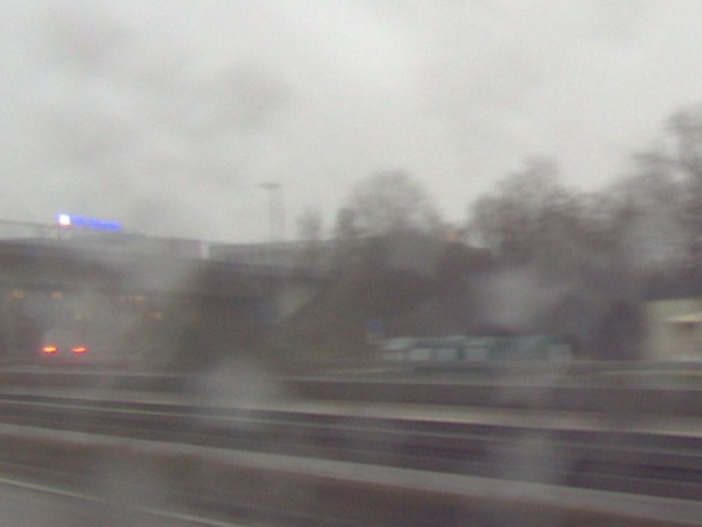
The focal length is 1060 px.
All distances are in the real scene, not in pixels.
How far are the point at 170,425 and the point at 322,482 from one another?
2.03 m

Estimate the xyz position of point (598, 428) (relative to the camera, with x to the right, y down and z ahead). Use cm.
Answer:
(194, 127, 818)

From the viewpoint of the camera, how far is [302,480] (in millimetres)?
11459

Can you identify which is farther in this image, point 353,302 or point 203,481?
point 353,302

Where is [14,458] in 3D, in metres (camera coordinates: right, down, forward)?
(-4.22, 2.49, 14.97)

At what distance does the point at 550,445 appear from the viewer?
7.78 metres

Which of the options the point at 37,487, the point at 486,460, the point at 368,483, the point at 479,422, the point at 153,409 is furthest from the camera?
the point at 153,409

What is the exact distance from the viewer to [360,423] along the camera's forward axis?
10.1 meters

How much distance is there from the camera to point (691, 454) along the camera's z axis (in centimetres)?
668

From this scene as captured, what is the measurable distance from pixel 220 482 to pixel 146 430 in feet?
4.58

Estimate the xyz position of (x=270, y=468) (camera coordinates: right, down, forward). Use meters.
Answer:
(-0.89, 2.37, 12.95)

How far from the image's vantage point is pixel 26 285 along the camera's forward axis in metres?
59.6

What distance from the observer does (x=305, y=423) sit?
10.2 metres

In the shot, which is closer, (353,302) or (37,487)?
(37,487)

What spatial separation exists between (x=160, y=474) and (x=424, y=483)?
9.71 ft

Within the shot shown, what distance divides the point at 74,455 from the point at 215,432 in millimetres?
4812

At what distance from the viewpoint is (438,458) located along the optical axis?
341 inches

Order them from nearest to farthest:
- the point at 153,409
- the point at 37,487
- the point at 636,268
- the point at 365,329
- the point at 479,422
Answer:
the point at 479,422 < the point at 37,487 < the point at 153,409 < the point at 636,268 < the point at 365,329

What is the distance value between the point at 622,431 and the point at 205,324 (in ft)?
224

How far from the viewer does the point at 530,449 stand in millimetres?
7905

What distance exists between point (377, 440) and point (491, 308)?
3856 centimetres

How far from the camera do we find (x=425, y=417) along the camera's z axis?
9.98 metres

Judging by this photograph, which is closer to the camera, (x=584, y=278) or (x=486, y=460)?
(x=486, y=460)
